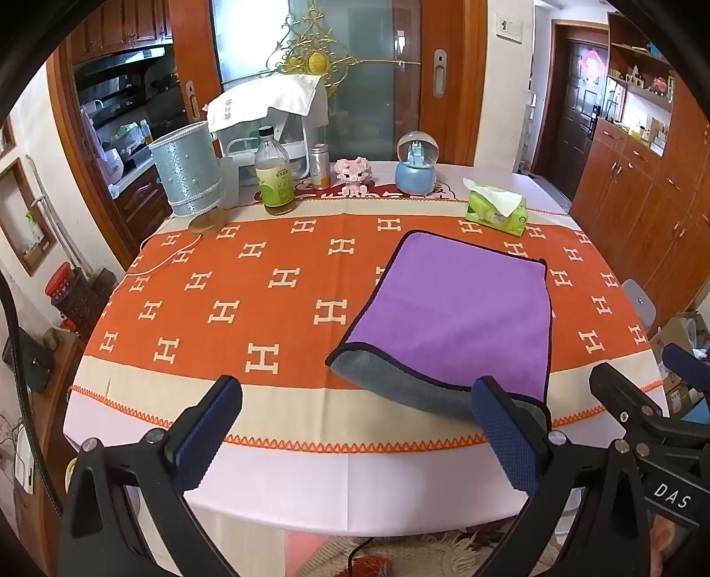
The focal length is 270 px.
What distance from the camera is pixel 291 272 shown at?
17.90 inches

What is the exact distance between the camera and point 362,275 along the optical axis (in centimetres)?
44.2

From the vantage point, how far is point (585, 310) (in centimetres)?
37.0

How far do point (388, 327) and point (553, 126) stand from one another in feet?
11.480

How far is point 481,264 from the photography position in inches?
17.40

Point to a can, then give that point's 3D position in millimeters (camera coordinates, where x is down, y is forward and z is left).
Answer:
(320, 166), at (-328, 607, 80)

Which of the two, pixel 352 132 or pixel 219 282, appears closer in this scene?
pixel 219 282

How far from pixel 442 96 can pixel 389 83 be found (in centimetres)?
16.3

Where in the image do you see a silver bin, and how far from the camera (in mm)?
(187, 172), 420 mm

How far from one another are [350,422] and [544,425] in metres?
0.238

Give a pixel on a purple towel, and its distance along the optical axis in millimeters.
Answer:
(457,306), 385 millimeters

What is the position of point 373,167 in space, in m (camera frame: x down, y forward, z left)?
(-0.394, 0.740, -0.060)

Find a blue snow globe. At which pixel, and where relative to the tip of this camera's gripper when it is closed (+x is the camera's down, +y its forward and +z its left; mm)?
(414,164), offset (-352, 441, -144)

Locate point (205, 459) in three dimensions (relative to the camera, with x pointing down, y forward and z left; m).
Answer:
(0.052, 0.070, 0.049)

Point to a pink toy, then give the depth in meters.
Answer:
(353, 172), 0.591 meters

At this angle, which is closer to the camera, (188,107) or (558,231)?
(558,231)

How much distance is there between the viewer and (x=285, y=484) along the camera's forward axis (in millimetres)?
245

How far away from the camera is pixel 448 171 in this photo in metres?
0.721

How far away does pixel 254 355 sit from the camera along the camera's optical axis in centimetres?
35.2

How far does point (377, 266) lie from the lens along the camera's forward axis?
1.498ft

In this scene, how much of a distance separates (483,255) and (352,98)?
2.037 ft

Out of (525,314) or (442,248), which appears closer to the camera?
(525,314)

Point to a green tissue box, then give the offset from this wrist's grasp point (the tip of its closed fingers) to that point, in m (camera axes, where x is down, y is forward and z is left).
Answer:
(492, 211), offset (-0.217, 0.358, -0.287)
